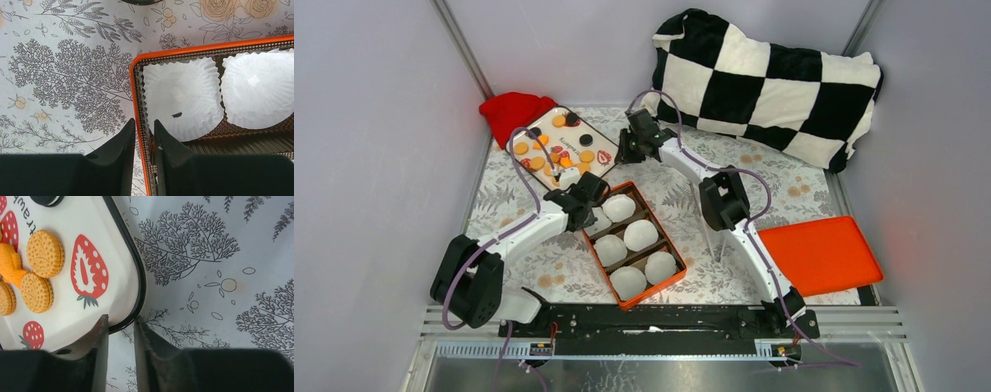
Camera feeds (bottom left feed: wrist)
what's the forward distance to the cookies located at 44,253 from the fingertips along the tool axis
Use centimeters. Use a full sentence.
Only counting the approach direction, the cookies located at 44,253 is forward of the fingertip plane by 6cm.
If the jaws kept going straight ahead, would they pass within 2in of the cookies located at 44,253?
no
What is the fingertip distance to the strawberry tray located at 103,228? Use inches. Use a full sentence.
The distance from the fingertips to the strawberry tray located at 103,228 is 3in.
